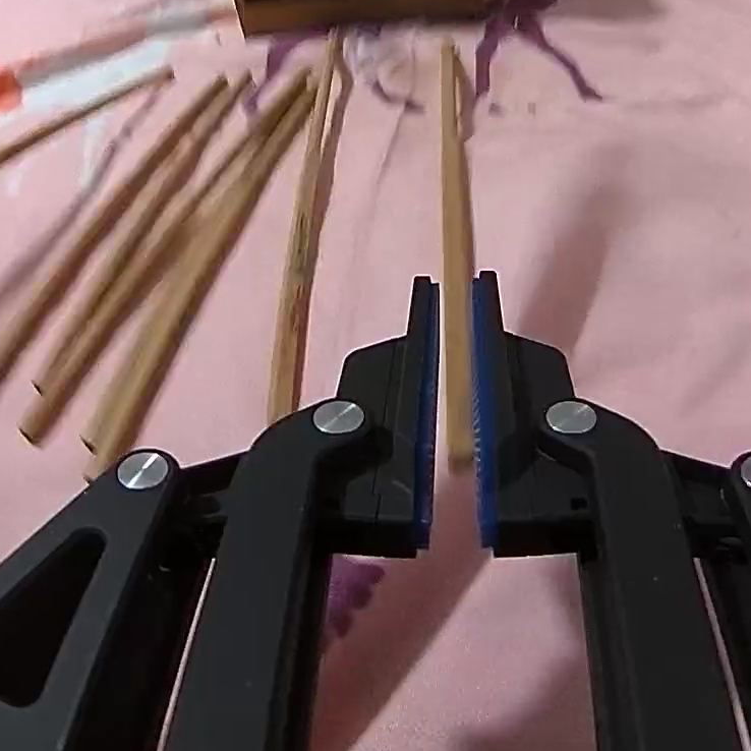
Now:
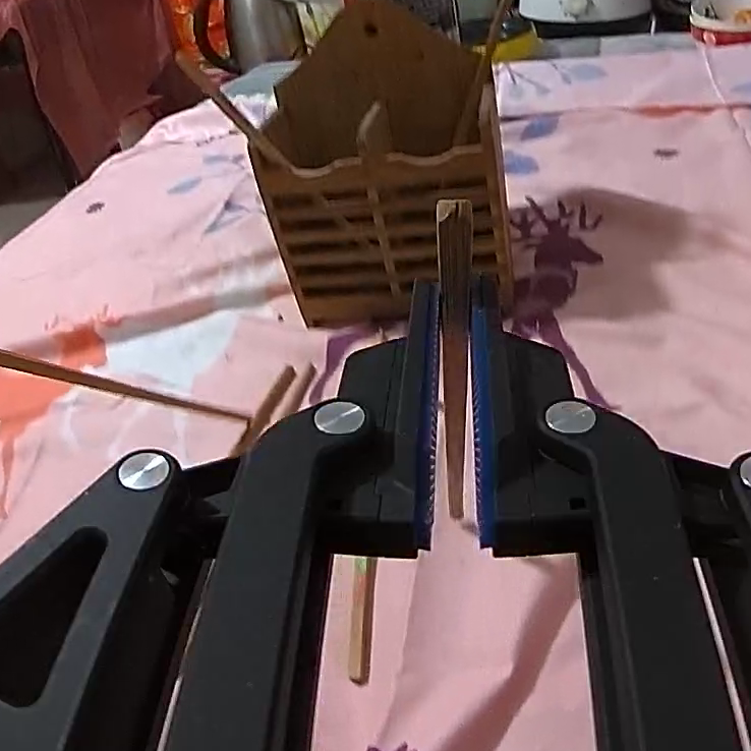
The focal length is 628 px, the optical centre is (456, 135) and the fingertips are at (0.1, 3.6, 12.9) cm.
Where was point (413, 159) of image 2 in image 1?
out of view
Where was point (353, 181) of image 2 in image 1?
out of view
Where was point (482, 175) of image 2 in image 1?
out of view
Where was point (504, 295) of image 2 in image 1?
[476, 1]
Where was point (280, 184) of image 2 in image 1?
out of view
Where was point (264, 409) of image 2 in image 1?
[184, 115]
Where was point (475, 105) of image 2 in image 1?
out of view
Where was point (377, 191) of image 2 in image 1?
out of view
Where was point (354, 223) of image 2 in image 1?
out of view
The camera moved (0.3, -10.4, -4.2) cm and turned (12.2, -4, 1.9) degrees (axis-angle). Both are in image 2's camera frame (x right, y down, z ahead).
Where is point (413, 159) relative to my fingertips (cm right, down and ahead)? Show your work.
In image 1: out of view, so can't triangulate
Depth by eye: about 35.5 cm
Right of the camera = (x - centre x) * depth / focal length = (413 - 456) * 35.5 / 628 = -2.4 cm
Down from the camera = (y - centre y) * depth / focal length = (159 - 135) * 35.5 / 628 = 1.4 cm
Offset = (right, down, depth) - fingertips = (-2.4, 1.4, 35.5) - (0.1, 3.6, 12.9) = (-2.5, -2.2, 22.6) cm
Would closing now pinch that exact spot? no
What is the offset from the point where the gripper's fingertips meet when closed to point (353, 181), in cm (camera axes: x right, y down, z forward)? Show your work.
In image 1: out of view, so can't triangulate
Depth by eye: about 36.1 cm
Right of the camera = (x - centre x) * depth / focal length = (353 - 456) * 36.1 / 628 = -5.9 cm
Down from the camera = (y - centre y) * depth / focal length = (181 - 135) * 36.1 / 628 = 2.6 cm
Offset = (right, down, depth) - fingertips = (-5.9, 2.6, 36.1) - (0.1, 3.6, 12.9) = (-6.0, -1.0, 23.2) cm
Would closing now pinch that exact spot? no
